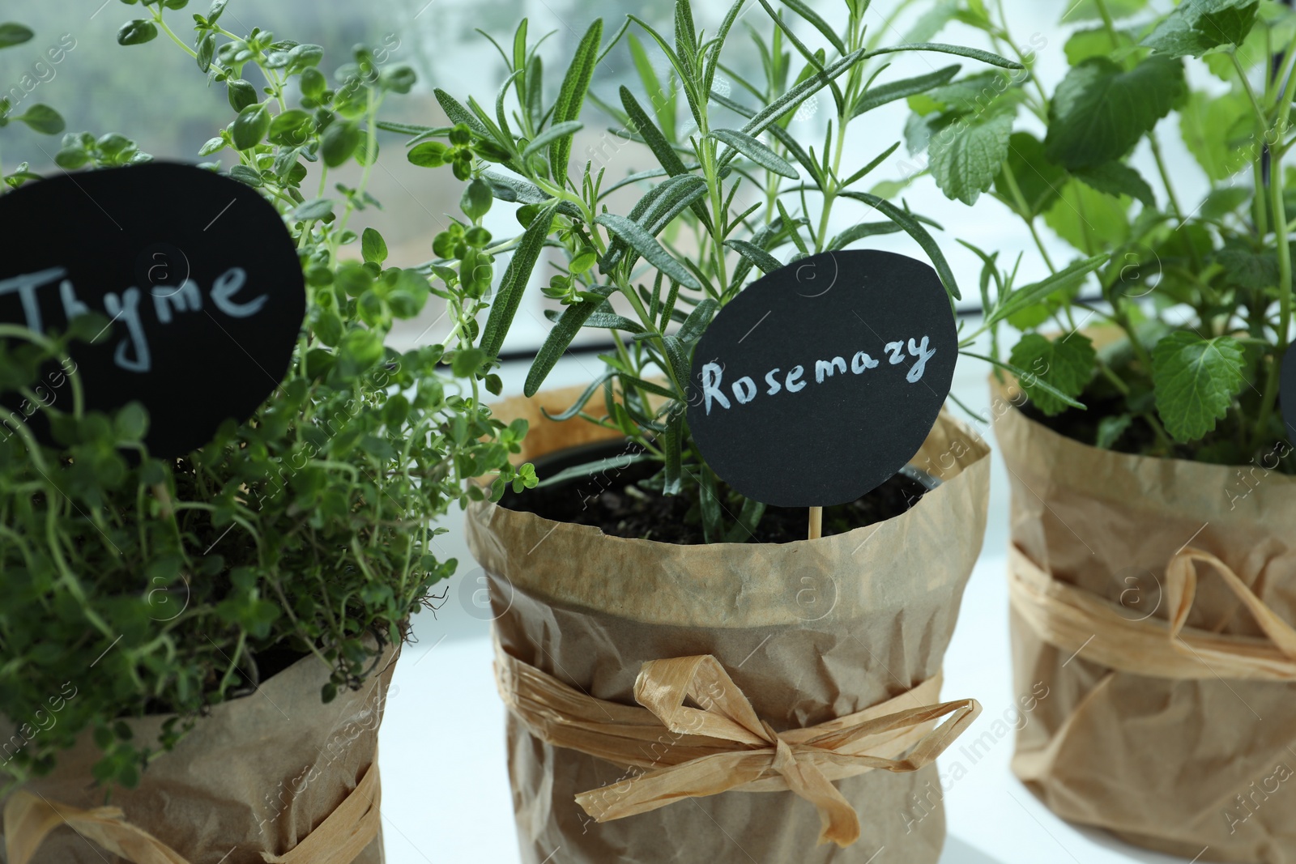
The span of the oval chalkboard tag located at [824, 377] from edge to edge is 7 cm.
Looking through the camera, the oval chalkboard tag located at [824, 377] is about 32 cm away.
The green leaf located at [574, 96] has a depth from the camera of 33 cm.
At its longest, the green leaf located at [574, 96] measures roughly 4 cm.
